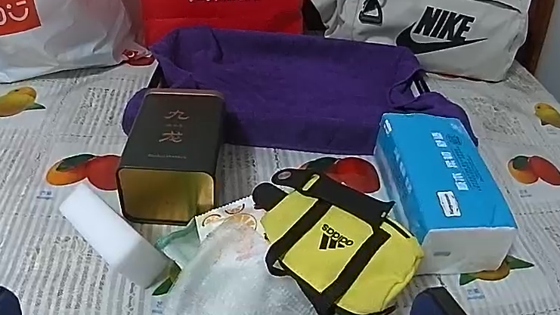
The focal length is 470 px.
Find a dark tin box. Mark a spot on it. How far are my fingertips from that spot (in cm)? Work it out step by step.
Where the fingertips would meet: pixel (214, 279), depth ≈ 13.1 cm
Dark tin box: pixel (172, 155), depth ≈ 36.8 cm
Forward = object depth - fingertip depth = 36.8 - 13.1 = 23.7 cm
Right of the fingertips ≈ -3.4 cm
Down from the fingertips ≈ -3.7 cm
Straight-line distance = √(forward² + right² + down²) = √(23.7² + (-3.4)² + (-3.7)²) = 24.2 cm
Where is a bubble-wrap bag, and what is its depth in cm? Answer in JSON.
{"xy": [240, 306], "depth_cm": 30.8}
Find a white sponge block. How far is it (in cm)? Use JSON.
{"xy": [112, 234], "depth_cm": 31.3}
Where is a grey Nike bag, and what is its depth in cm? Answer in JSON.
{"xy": [429, 11], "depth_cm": 56.8}
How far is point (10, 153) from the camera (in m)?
0.468
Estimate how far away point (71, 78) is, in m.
0.592
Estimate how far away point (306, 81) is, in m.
0.582
